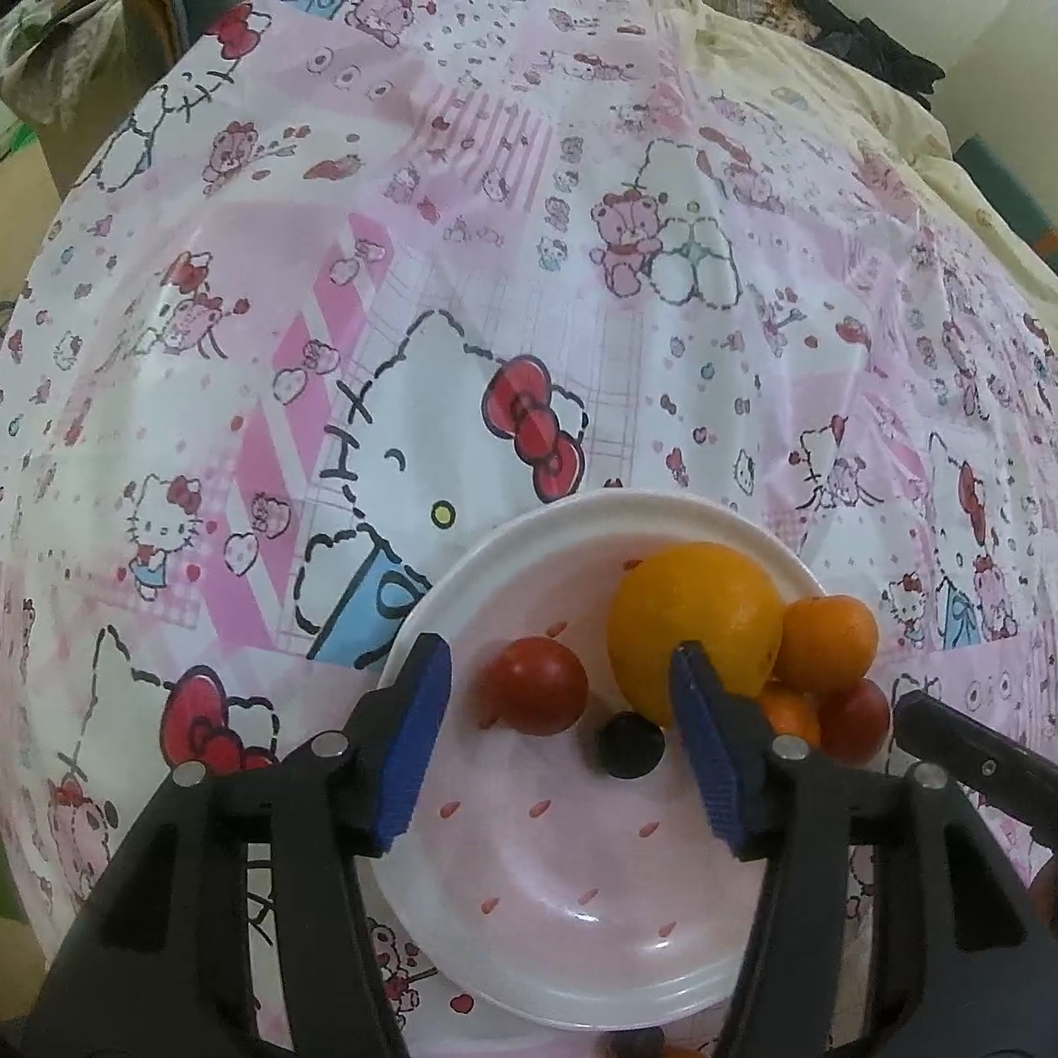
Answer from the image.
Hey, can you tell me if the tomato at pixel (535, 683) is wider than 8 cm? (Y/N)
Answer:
N.
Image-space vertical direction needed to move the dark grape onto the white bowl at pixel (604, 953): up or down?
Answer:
down
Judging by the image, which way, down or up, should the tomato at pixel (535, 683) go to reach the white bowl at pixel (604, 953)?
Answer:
down
